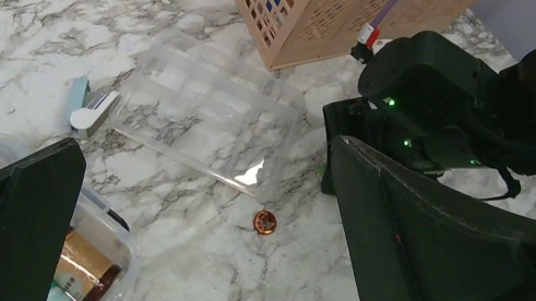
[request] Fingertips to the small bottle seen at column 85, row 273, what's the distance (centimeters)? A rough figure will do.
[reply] 29
